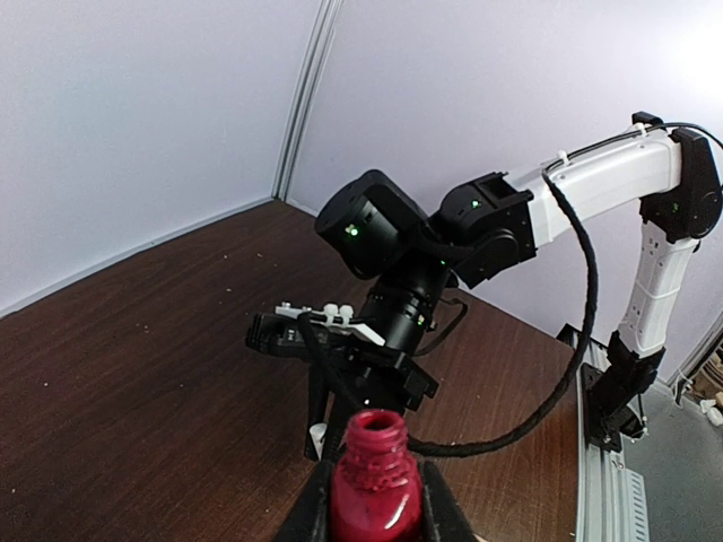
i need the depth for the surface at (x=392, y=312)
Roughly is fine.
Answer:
0.30m
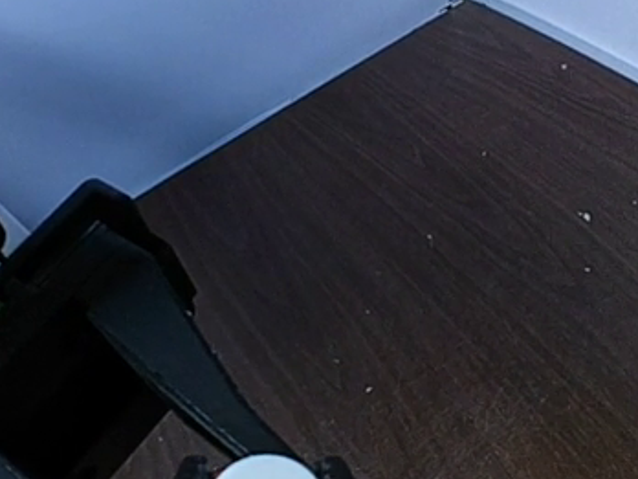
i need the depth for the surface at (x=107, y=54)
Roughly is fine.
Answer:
0.64m
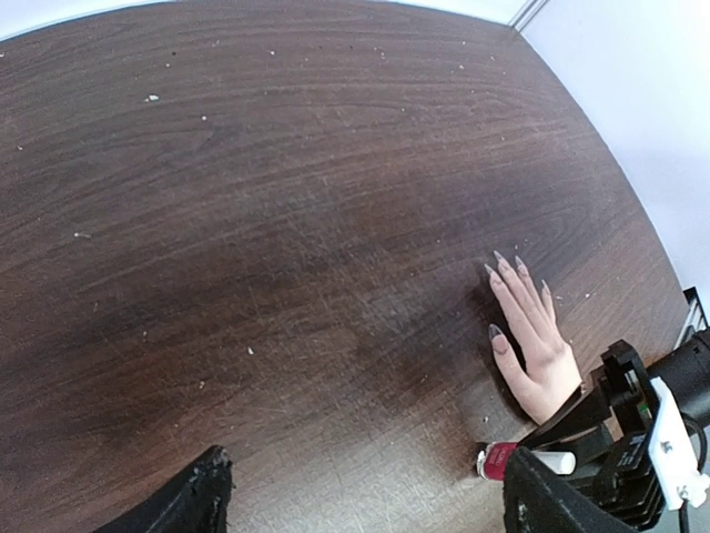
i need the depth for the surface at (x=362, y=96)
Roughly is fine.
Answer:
0.36m
